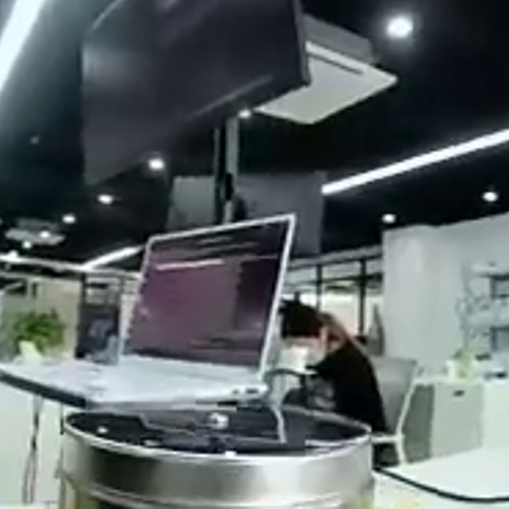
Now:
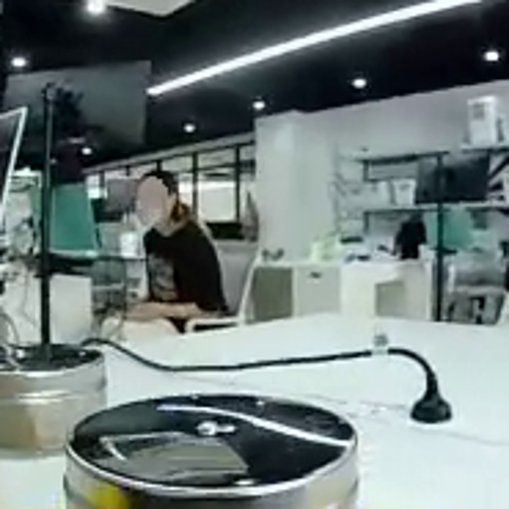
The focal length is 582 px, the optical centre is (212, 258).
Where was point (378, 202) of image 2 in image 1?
[507, 318]
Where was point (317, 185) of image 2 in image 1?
[446, 301]
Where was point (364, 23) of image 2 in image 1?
[503, 134]
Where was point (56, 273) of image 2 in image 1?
hidden
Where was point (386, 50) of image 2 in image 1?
out of view
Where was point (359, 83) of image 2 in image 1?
[489, 197]
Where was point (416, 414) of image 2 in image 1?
out of view
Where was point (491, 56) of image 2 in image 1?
out of view
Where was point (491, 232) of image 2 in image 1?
out of view
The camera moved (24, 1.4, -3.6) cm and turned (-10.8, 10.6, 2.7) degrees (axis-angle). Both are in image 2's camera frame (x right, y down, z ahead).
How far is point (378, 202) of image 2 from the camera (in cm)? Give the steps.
Match in image 1: (507, 318)
Lens distortion: too large to triangulate
Depth by eye: about 530.5 cm
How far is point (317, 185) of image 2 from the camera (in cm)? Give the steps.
Match in image 1: (446, 301)
Lens distortion: too large to triangulate
Depth by eye: about 554.2 cm
